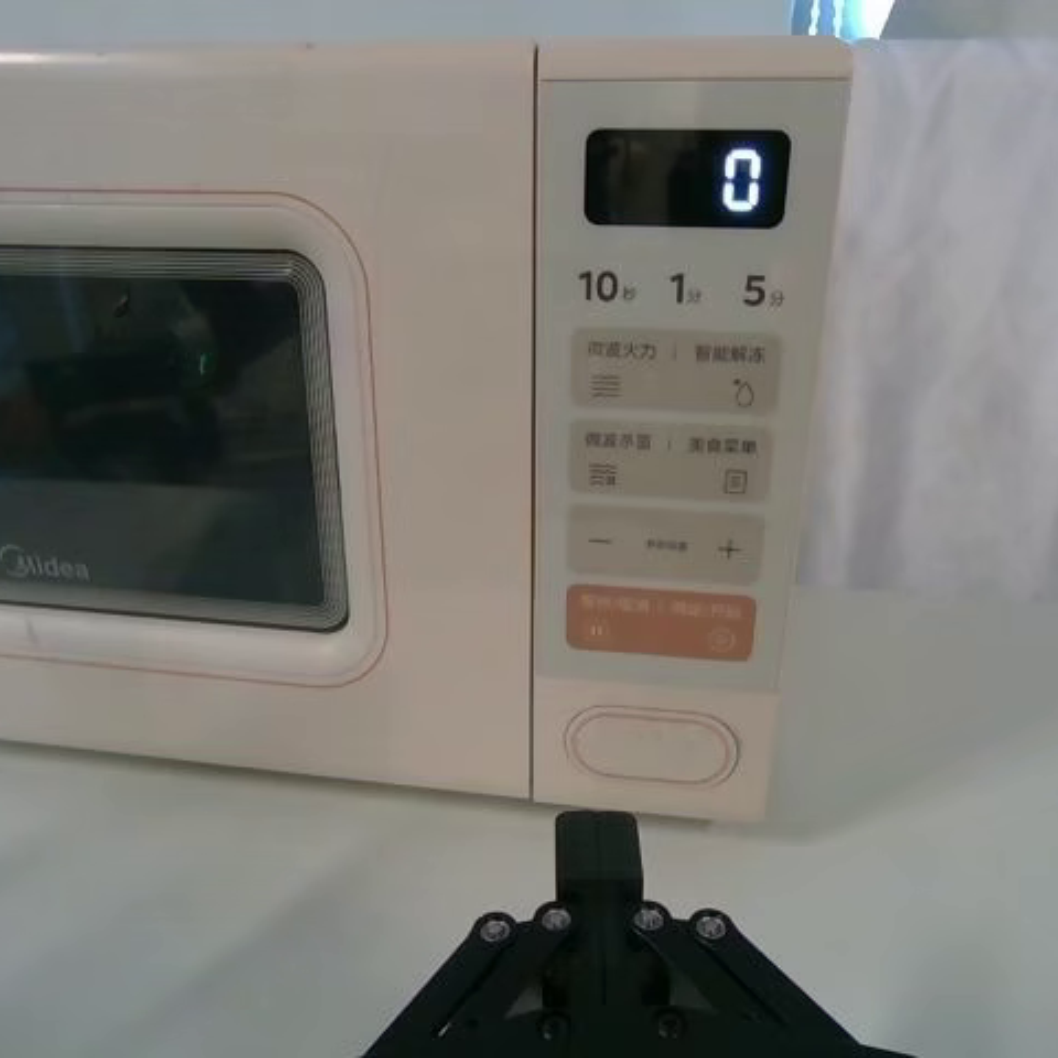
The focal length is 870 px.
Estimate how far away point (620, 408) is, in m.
0.251
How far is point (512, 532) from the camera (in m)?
0.271
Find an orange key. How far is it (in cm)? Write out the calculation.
Location: (662, 624)
Endpoints: (568, 616), (752, 629)
Size in pixels = sqrt((752 - 568)^2 + (629 - 616)^2) = 184 px
Real size ≈ 5.8 cm
Distance from the camera = focal length * real size / size in pixels = 870 * 5.8 / 184 = 27.4 cm
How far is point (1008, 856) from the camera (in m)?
0.307
